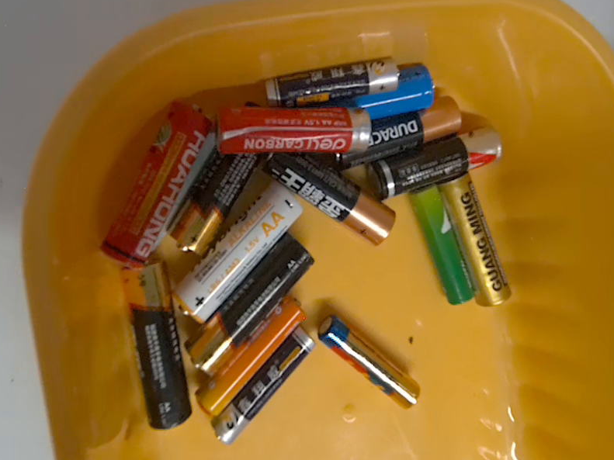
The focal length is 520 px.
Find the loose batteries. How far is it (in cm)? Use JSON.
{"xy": [260, 223], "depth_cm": 16.6}
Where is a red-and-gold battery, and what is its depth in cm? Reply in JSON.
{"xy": [160, 179], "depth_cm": 15.2}
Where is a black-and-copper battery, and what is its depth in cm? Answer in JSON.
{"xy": [407, 130], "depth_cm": 17.8}
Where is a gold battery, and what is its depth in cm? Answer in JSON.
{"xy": [480, 240], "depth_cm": 18.8}
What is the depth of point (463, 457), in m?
0.201
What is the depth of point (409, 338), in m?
0.195
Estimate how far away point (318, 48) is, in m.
0.145
